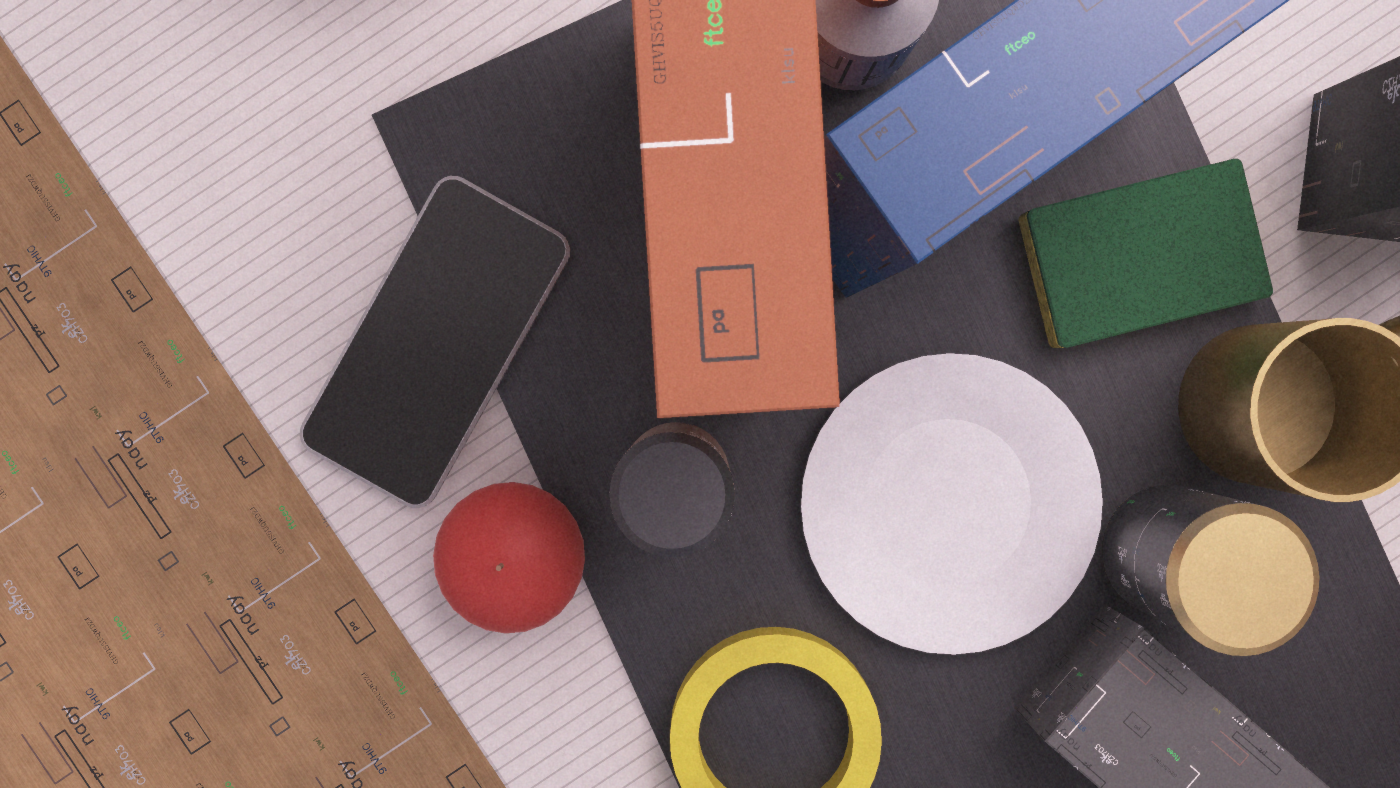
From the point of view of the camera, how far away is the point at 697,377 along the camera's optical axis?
0.499 metres

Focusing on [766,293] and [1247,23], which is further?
[1247,23]

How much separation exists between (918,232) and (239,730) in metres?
1.301

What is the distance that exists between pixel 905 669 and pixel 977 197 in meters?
0.344

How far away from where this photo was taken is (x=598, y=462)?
32.63 inches

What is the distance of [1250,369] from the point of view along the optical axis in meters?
0.731

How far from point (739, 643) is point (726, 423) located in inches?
4.31

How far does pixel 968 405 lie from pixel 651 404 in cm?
15.8

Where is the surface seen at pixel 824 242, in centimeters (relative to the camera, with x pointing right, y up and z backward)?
(3.8, 4.6, -49.9)

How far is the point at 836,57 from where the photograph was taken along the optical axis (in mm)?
755

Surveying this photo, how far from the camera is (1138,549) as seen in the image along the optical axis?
76.0cm

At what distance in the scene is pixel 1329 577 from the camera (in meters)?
0.830

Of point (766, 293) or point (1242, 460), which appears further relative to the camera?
point (1242, 460)

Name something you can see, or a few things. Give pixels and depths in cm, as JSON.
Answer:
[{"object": "phone", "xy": [434, 342], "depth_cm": 82.0}]

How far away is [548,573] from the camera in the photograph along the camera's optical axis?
0.768 m

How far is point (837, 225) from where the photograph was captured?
678mm

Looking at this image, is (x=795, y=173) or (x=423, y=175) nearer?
(x=795, y=173)

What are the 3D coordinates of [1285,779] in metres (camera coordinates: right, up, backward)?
(0.268, -0.177, -0.755)
